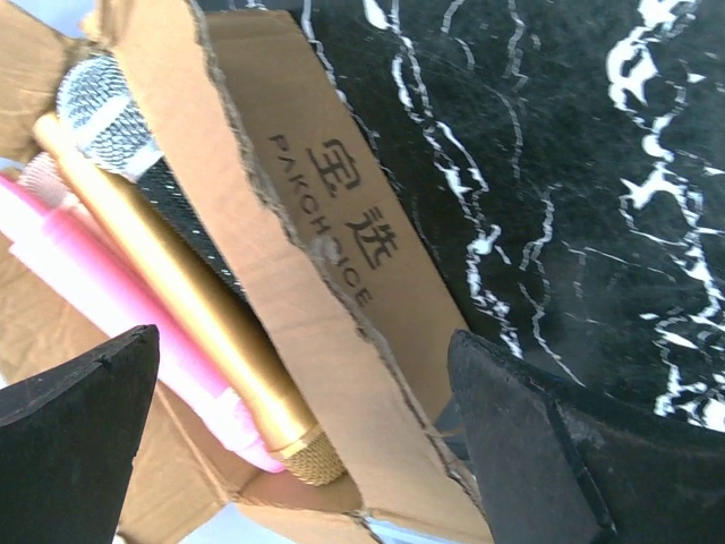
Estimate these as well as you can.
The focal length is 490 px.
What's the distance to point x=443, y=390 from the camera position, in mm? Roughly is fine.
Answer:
274
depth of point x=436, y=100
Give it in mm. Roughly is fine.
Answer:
261
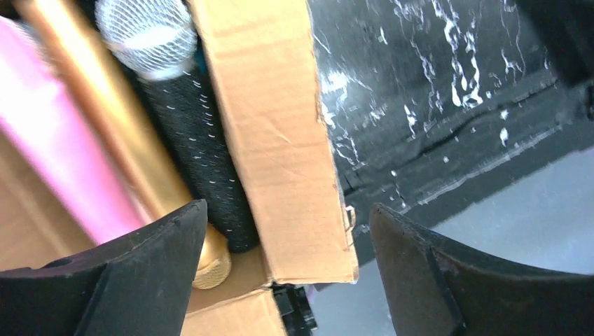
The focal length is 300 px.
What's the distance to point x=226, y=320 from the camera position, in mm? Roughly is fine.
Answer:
259
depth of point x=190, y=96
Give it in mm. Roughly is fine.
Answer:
199
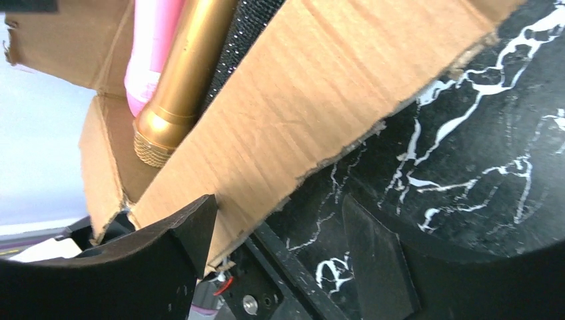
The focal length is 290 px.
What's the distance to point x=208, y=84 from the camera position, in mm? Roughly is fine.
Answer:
201
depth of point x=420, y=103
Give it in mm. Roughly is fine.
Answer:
210
